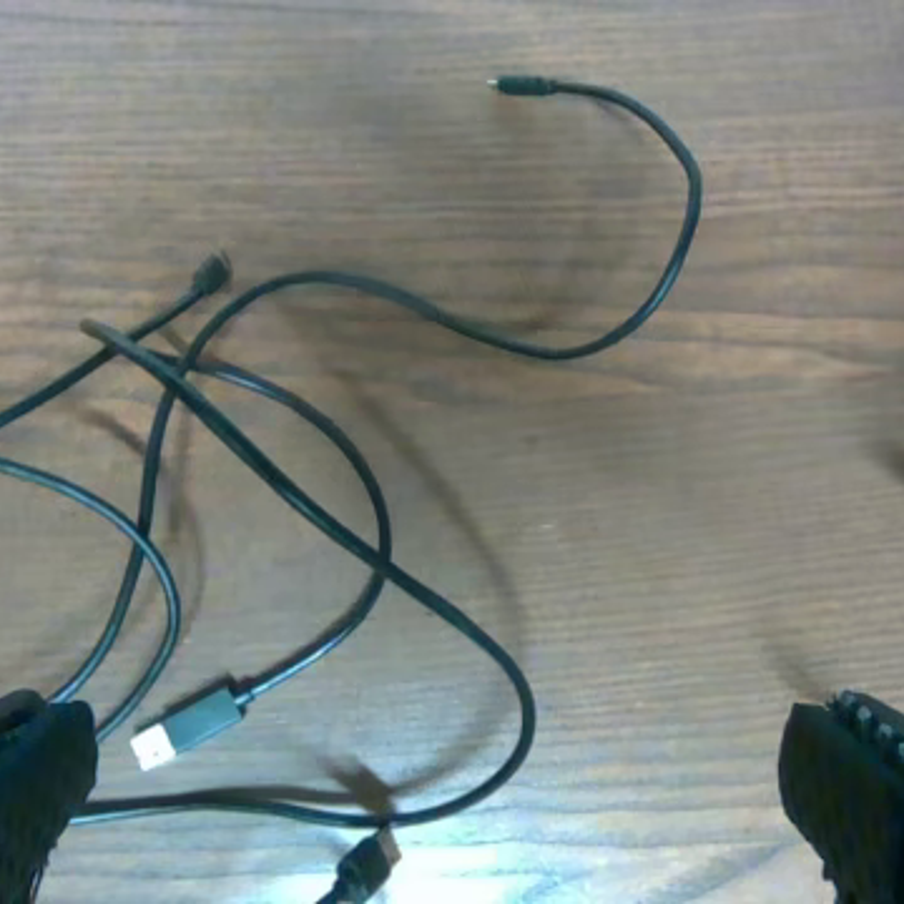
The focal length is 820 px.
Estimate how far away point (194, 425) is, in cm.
32.6
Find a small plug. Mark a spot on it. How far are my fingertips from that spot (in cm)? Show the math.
Where the fingertips would meet: pixel (434, 741), depth ≈ 9.5 cm
Small plug: pixel (212, 711), depth ≈ 29.6 cm
Forward = object depth - fingertip depth = 29.6 - 9.5 = 20.1 cm
Right of the fingertips ≈ -8.3 cm
Down from the fingertips ≈ 6.1 cm
Distance = √(forward² + right² + down²) = √(20.1² + (-8.3)² + 6.1²) = 22.6 cm
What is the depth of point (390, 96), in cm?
36.5
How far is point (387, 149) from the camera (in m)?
0.359
